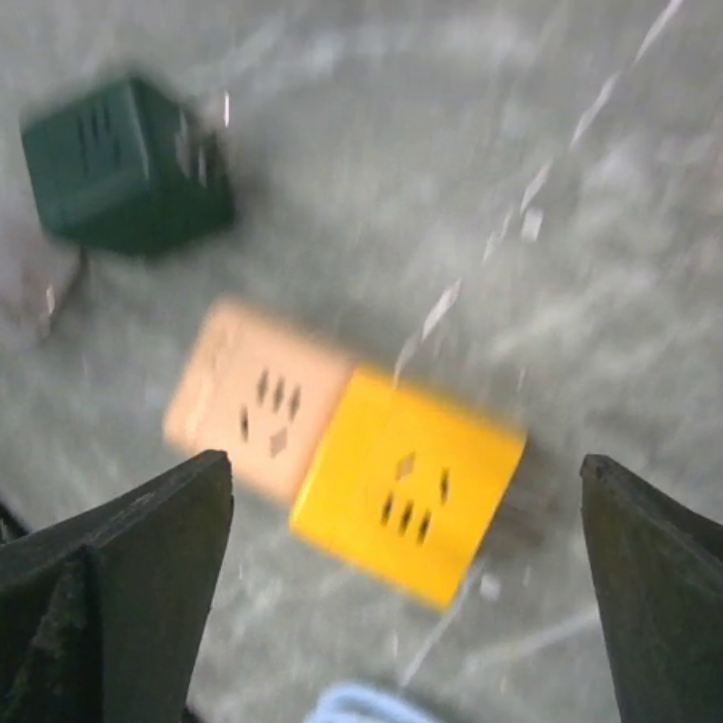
the dark green cube socket observed depth - 259 mm
the dark green cube socket_width - 76 mm
